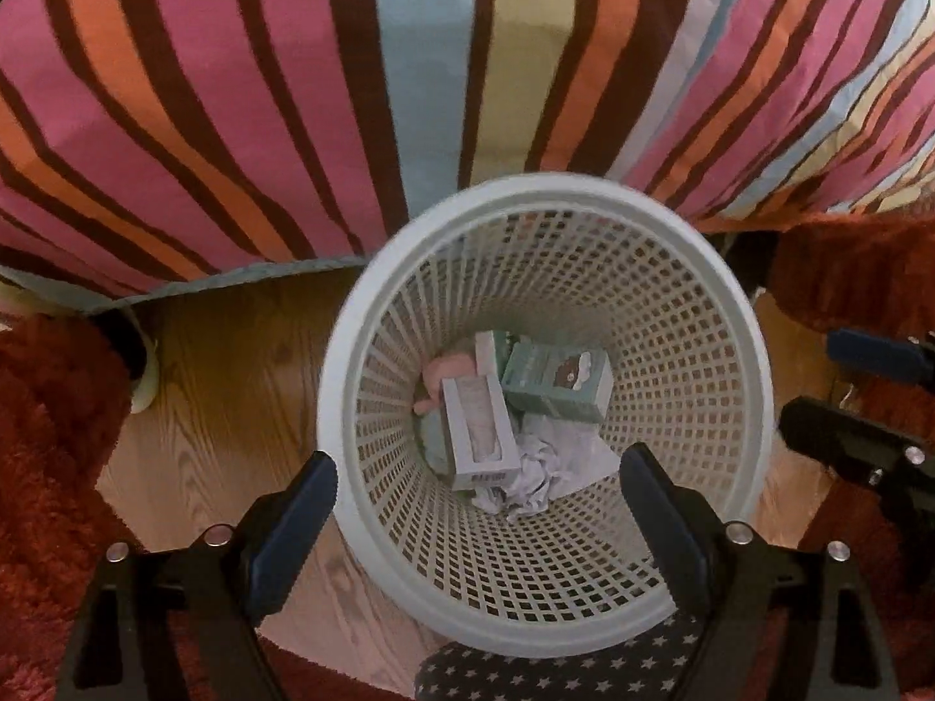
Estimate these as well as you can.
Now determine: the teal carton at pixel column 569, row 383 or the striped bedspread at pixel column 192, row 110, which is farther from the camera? The teal carton
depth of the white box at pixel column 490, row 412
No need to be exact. 0.29 meters
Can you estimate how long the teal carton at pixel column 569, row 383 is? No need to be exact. 0.09 meters
